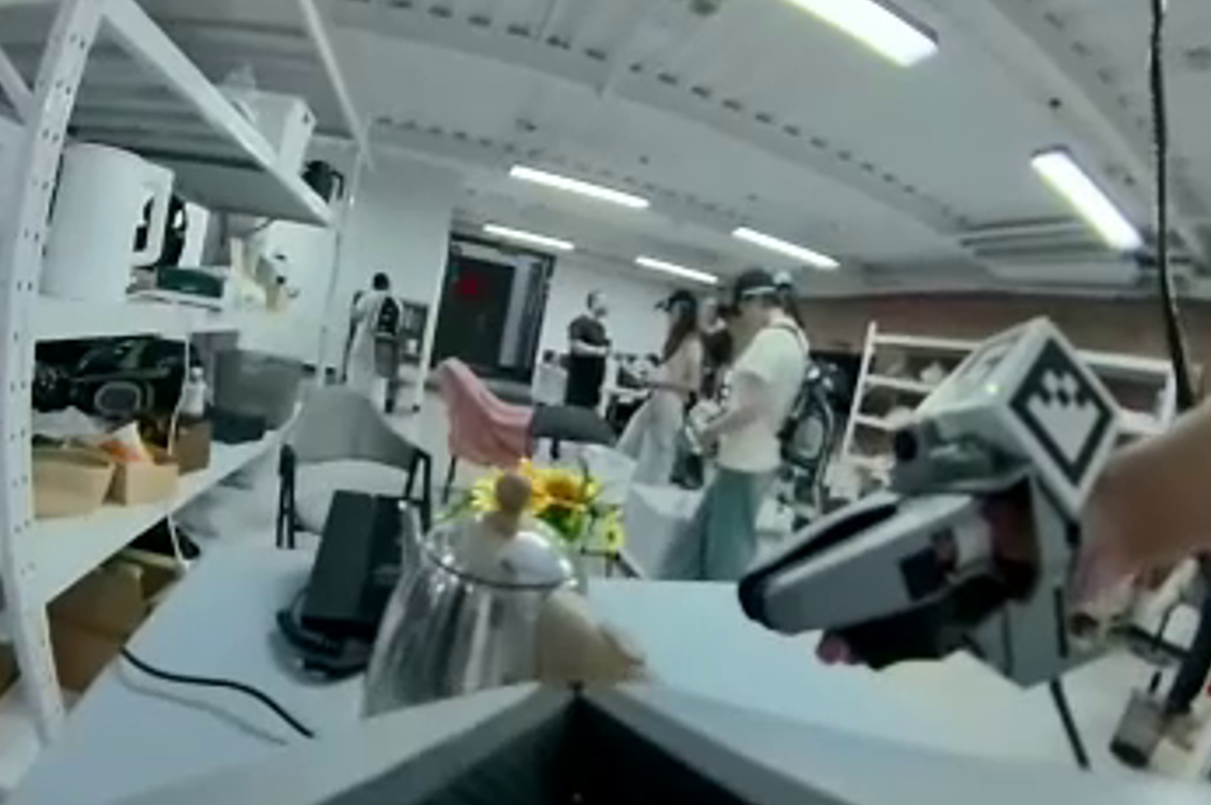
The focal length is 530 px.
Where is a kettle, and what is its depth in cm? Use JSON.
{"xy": [456, 631], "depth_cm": 26.9}
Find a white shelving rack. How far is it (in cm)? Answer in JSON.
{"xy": [148, 96], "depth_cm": 77.3}
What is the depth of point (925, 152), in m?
2.862
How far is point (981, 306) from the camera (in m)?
3.944
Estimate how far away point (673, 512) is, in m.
2.408
